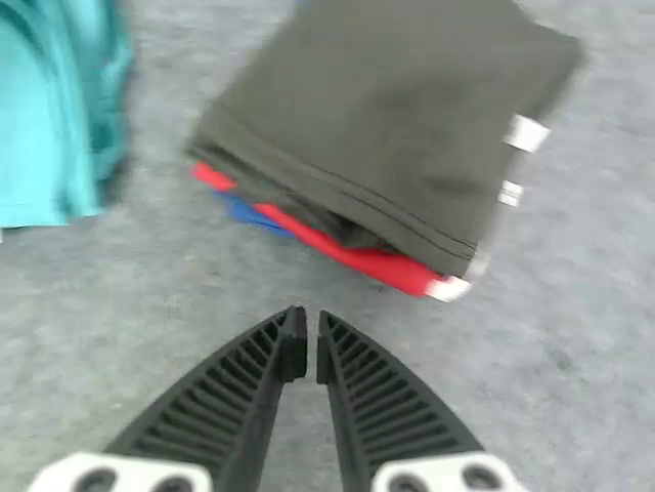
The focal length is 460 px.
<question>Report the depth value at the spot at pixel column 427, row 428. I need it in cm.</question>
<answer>8.6 cm.</answer>
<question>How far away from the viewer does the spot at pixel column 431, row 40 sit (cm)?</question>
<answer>23.5 cm.</answer>
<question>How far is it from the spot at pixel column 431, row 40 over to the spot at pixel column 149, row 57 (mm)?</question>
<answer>168 mm.</answer>
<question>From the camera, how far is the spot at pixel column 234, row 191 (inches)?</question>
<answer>10.0 in.</answer>
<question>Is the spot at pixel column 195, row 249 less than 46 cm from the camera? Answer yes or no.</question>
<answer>Yes.</answer>
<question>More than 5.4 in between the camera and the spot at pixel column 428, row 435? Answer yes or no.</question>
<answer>No.</answer>
